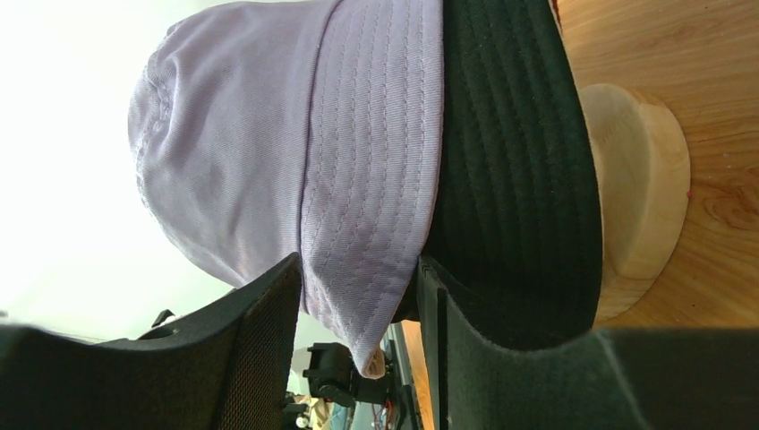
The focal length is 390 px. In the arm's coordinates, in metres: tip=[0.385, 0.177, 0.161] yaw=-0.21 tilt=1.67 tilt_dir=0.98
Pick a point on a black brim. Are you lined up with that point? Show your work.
Black brim: at (515, 232)
Spot straight below the gripper: (696, 338)
Gap right in the image ≈ 0.036 m (measured in the arm's xy plane; from this camera angle, the point appears left of the landing spot)
Gap up in the image ≈ -0.016 m (measured in the arm's xy plane; from this camera angle, the point appears above the landing spot)
Image right, in the arm's axes = (cos(yaw), sin(yaw)) = (cos(-0.21), sin(-0.21)) = (0.978, -0.208)
Image up, in the arm's axes = (-sin(yaw), cos(yaw)) = (0.208, 0.978)
Move = gap right × image right + gap up × image up = 0.036 × (0.978, -0.208) + (-0.016) × (0.208, 0.978) = (0.032, -0.023) m
Goal = tip + move = (0.385, 0.177) + (0.032, -0.023) = (0.417, 0.154) m
Distance to move = √(0.032² + (-0.023)²) = 0.039 m
Lined up (within 0.02 m)? 0.039 ≥ 0.02, so no
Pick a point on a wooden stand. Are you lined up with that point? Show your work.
Wooden stand: at (639, 145)
Spot straight below the gripper: (696, 338)
Gap right in the image ≈ 0.064 m (measured in the arm's xy plane; from this camera angle, the point appears left of the landing spot)
Gap up in the image ≈ 0.058 m
Image right, in the arm's axes = (cos(yaw), sin(yaw)) = (cos(-0.21), sin(-0.21)) = (0.978, -0.208)
Image up, in the arm's axes = (-sin(yaw), cos(yaw)) = (0.208, 0.978)
Move = gap right × image right + gap up × image up = 0.064 × (0.978, -0.208) + 0.058 × (0.208, 0.978) = (0.075, 0.043) m
Goal = tip + move = (0.385, 0.177) + (0.075, 0.043) = (0.460, 0.220) m
Distance to move = √(0.075² + 0.043²) = 0.086 m
Lined up (within 0.02 m)? 0.086 ≥ 0.02, so no
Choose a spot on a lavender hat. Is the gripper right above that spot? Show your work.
Lavender hat: at (285, 109)
Spot straight below the gripper: (696, 338)
Gap right in the image ≈ 0.045 m (measured in the arm's xy plane; from this camera angle, the point appears left of the landing spot)
Gap up in the image ≈ 0.026 m
Image right, in the arm's axes = (cos(yaw), sin(yaw)) = (cos(-0.21), sin(-0.21)) = (0.978, -0.208)
Image up, in the arm's axes = (-sin(yaw), cos(yaw)) = (0.208, 0.978)
Move = gap right × image right + gap up × image up = 0.045 × (0.978, -0.208) + 0.026 × (0.208, 0.978) = (0.049, 0.016) m
Goal = tip + move = (0.385, 0.177) + (0.049, 0.016) = (0.434, 0.193) m
Distance to move = √(0.049² + 0.016²) = 0.052 m
Lined up (within 0.02 m)? 0.052 ≥ 0.02, so no
